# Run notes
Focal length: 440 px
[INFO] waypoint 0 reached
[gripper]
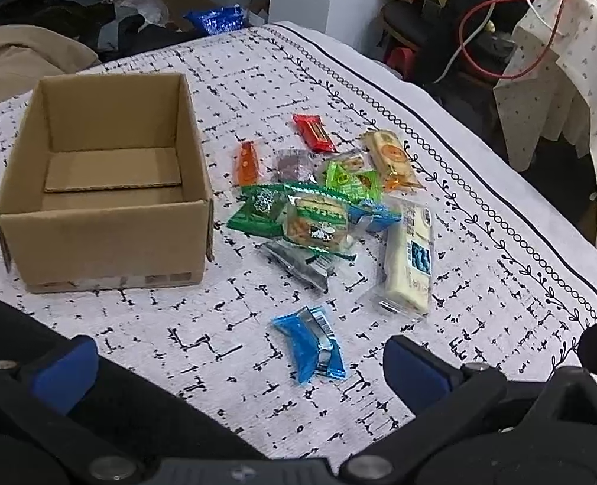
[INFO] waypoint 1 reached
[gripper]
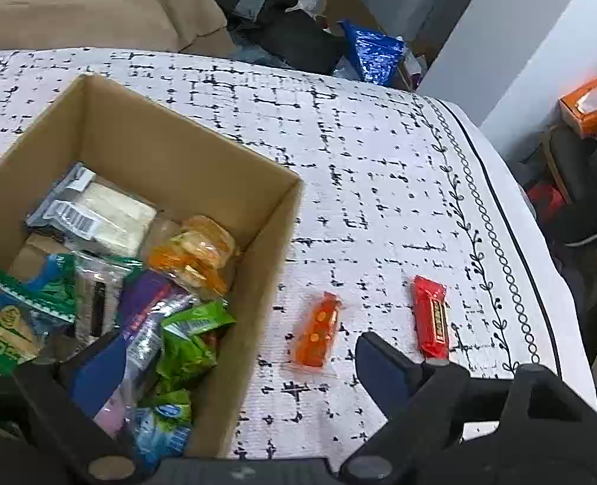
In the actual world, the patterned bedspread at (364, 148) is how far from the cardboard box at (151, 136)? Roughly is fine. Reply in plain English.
Around 248 millimetres.
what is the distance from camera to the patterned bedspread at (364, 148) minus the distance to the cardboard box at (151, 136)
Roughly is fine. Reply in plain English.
It's 186 millimetres deeper.
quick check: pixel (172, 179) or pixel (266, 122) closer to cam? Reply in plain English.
That's pixel (172, 179).
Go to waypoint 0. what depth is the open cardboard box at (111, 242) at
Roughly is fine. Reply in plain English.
292 millimetres, roughly.
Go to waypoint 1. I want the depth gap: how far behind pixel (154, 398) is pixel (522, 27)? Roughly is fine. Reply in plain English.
Pixel (522, 27) is farther by 526 millimetres.
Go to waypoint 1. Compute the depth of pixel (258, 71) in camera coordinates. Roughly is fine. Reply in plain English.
Pixel (258, 71) sits about 447 millimetres away.
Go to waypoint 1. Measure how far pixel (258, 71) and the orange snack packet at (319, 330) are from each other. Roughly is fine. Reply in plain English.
294 millimetres
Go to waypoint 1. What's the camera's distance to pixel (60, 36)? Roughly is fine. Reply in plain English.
Looks like 453 millimetres.
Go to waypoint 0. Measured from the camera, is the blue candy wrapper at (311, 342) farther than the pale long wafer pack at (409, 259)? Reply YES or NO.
NO
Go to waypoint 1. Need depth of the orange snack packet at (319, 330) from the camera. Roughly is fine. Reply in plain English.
I'd estimate 295 millimetres.
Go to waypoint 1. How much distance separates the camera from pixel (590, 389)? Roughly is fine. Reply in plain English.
Pixel (590, 389) sits about 384 millimetres away.
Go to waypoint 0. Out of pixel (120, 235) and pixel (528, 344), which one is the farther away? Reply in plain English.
Pixel (528, 344) is further away.
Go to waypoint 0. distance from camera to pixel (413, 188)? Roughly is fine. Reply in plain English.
Close to 489 millimetres.
